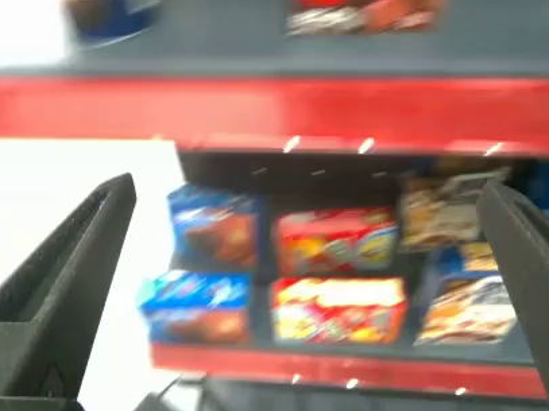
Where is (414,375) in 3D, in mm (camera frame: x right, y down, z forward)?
(187, 227, 592)

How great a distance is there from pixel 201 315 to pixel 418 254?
318mm

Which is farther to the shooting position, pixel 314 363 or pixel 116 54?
pixel 314 363

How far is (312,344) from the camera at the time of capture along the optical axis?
1.935 feet

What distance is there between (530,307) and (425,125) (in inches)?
7.42

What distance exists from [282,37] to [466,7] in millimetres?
133

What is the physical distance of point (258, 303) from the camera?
594 mm

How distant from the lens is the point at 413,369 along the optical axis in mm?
589

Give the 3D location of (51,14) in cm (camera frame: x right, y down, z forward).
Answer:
(-16.4, -14.1, 32.9)

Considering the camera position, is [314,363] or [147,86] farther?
[314,363]

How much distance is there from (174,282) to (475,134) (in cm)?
40.3

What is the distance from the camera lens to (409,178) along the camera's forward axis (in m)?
0.602

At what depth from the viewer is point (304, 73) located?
0.275 meters

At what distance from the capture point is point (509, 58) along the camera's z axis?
276 millimetres

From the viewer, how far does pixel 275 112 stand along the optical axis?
27.8 centimetres

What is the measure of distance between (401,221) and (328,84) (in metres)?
0.389

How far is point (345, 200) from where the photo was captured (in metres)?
0.630

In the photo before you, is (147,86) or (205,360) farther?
(205,360)

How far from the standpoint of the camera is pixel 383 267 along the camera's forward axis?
0.639 m

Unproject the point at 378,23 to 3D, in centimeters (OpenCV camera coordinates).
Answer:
(6.7, -11.7, 29.1)

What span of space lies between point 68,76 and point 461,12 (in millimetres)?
267
